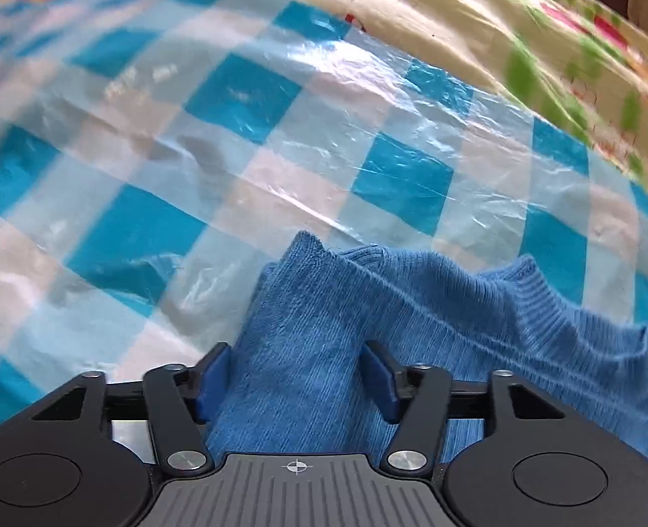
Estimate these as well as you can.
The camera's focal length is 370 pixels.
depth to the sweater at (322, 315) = 159 mm.
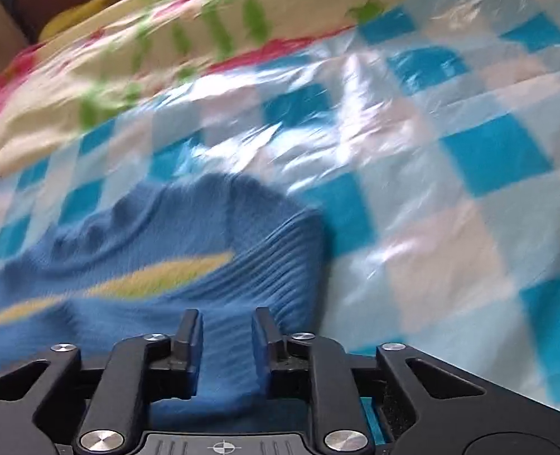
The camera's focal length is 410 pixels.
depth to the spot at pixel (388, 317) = 189 mm.
